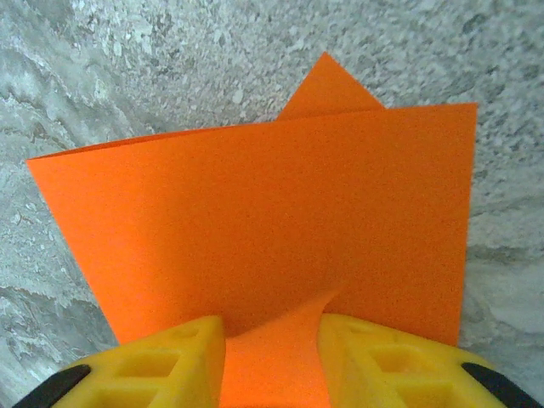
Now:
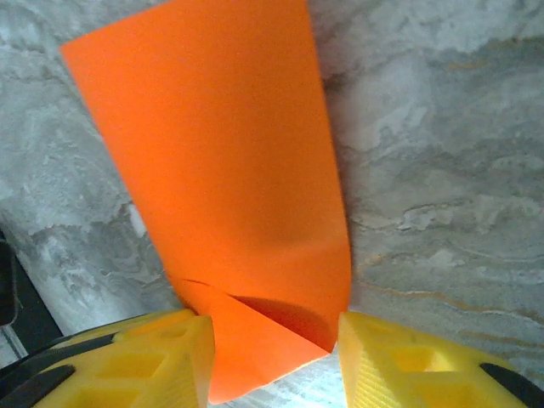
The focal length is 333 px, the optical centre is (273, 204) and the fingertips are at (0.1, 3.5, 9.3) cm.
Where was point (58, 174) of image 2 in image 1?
[31, 238]
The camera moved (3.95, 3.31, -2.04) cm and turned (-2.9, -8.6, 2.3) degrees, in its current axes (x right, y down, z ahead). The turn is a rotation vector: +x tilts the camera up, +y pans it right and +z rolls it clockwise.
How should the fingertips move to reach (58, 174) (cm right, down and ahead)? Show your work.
Match in image 1: (31, 238)
Lens distortion: small
Corrected for the turn = (31, 238) rotated by (2.9, 8.6, -2.3) degrees = (102, 227)
Parallax in y = 227 - 174 = 53 px
Pixels from centre = 227 - 204 = 23 px
Depth = (focal length * move down - pixels from centre * move ahead) / parallax = (333 * 3.31 - 23 * (-2.04)) / 53 = (1102.23 - (-46.92)) / 53 = 1149.15 / 53 = 21.7 cm
Right of the camera ~ -14.2 cm
Down from the camera ~ -2.0 cm
From the fingertips = (right, down, depth) - fingertips = (-14.2, -2.0, 21.7) - (0.1, 3.5, 9.3) = (-14.3, -5.5, 12.4) cm
If I closed now, would that point be between the fingertips? no
